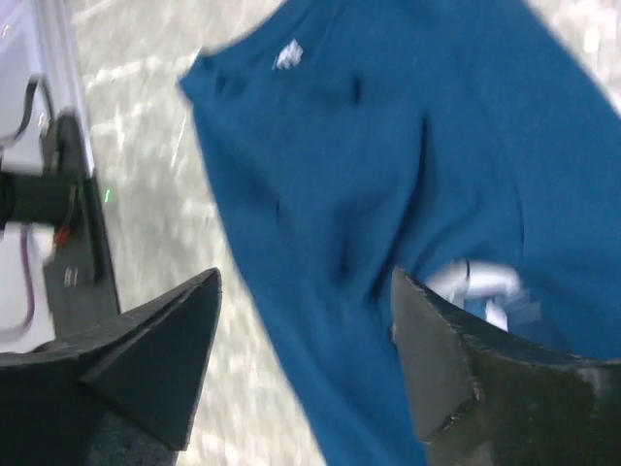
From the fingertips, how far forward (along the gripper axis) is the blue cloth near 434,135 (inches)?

4 inches or so.

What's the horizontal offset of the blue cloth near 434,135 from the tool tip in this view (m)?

It's 0.07 meters right.

